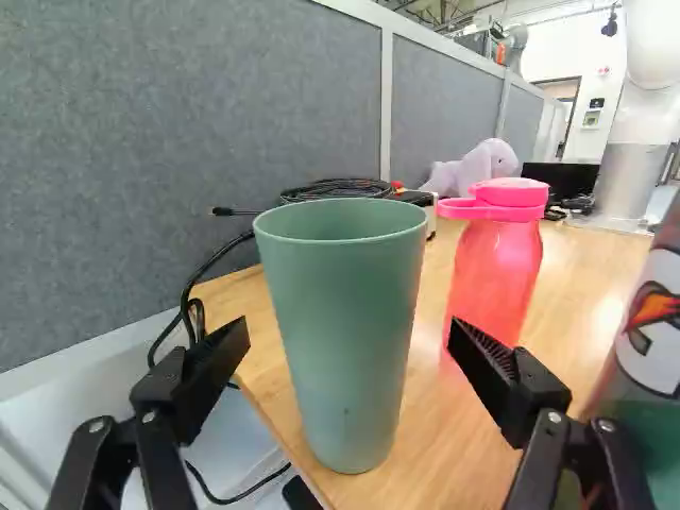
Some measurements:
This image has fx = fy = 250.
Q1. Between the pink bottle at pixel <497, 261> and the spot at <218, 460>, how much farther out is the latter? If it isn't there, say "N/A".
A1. Approx. 0.328m

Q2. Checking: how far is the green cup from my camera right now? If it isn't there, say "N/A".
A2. Approx. 0.108m

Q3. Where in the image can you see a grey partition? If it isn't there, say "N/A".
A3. <191, 138>

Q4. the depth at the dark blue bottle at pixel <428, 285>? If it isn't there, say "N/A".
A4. N/A

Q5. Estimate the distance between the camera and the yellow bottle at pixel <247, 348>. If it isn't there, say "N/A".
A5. N/A

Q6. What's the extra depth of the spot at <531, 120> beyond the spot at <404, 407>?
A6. Approx. 1.282m

